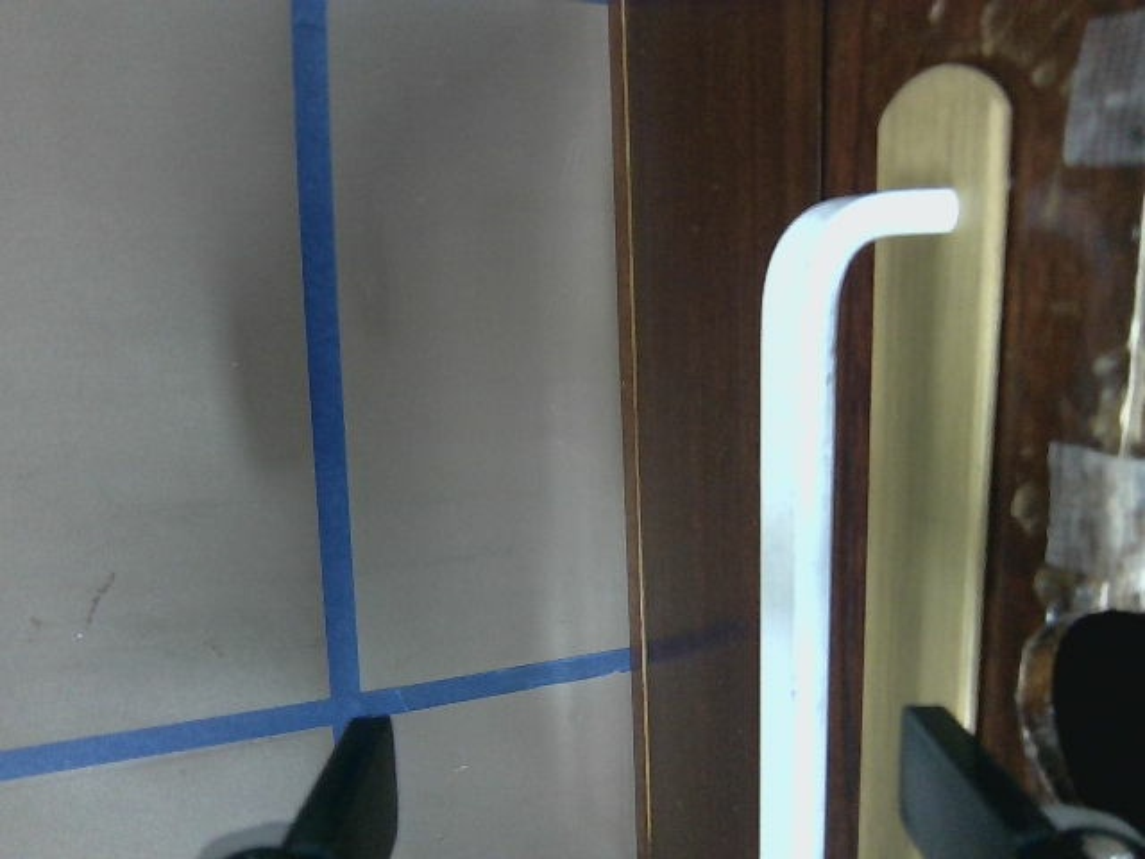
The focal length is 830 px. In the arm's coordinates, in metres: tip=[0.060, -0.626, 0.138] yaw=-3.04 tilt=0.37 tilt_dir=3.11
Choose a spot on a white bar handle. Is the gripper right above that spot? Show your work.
White bar handle: at (798, 537)
Going straight down, the gripper lands at: (468, 537)
Offset right in the picture: about 0.023 m
Offset up in the picture: about 0.040 m
Picture right, in the arm's axes = (cos(yaw), sin(yaw)) = (cos(-3.04), sin(-3.04)) = (-0.995, -0.101)
Picture up, in the arm's axes = (-sin(yaw), cos(yaw)) = (0.101, -0.995)
Move = offset right * picture right + offset up * picture up = 0.023 * (-0.995, -0.101) + 0.040 * (0.101, -0.995) = (-0.019, -0.042) m
Goal = tip + move = (0.060, -0.626) + (-0.019, -0.042) = (0.041, -0.668) m
Length of the move = sqrt((-0.019)^2 + (-0.042)^2) = 0.046 m
Lined up (within 0.02 m)? 0.046 >= 0.02, so no
